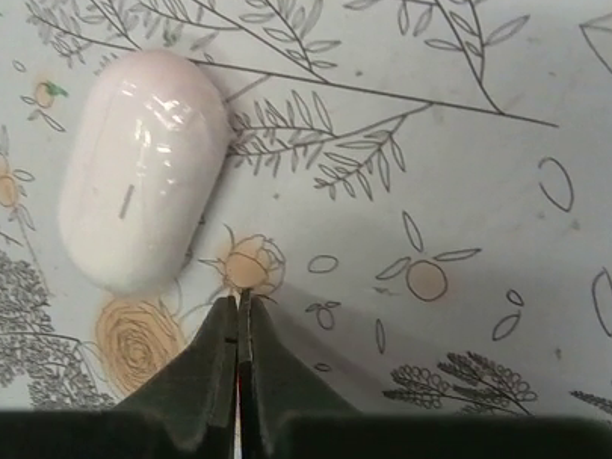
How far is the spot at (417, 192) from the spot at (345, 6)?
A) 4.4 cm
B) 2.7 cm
A
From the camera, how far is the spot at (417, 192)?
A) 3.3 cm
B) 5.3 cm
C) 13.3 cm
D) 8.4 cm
C
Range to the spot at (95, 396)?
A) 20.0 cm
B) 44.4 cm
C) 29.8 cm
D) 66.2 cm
A
